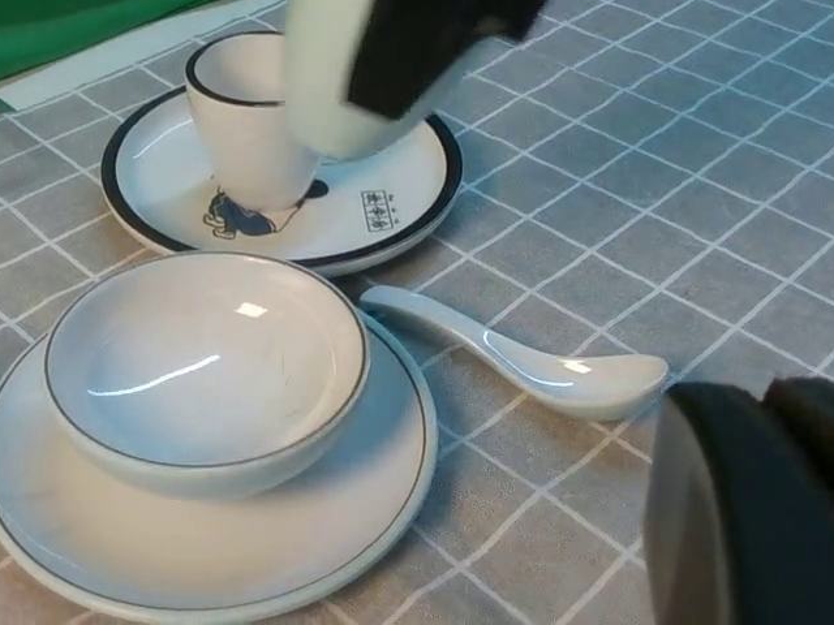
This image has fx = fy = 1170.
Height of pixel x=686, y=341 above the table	0.0 cm
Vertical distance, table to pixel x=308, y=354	3.6 cm
